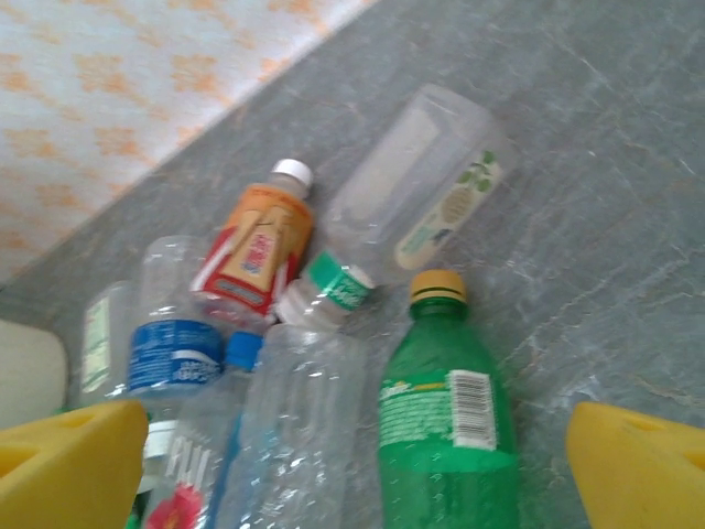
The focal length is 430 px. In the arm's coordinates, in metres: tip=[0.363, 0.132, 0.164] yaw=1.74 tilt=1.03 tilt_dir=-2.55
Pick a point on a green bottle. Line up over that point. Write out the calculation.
Green bottle: pixel (448, 460)
Where the gripper would land: (506, 440)
Offset right in the image ~ -0.019 m
Offset up in the image ~ -0.008 m
Image right, in the arm's axes = (cos(yaw), sin(yaw)) = (cos(1.74), sin(1.74)) = (-0.168, 0.986)
Image up, in the arm's axes = (-sin(yaw), cos(yaw)) = (-0.986, -0.168)
Move = offset right * image right + offset up * image up = -0.019 * (-0.168, 0.986) + (-0.008) * (-0.986, -0.168) = (0.011, -0.017) m
Target = tip + move = (0.363, 0.132) + (0.011, -0.017) = (0.374, 0.115) m
Length of the move = sqrt(0.011**2 + (-0.017)**2) = 0.02025 m
Lined up to begin with (within 0.02 m)? 0.02025 >= 0.02, so no
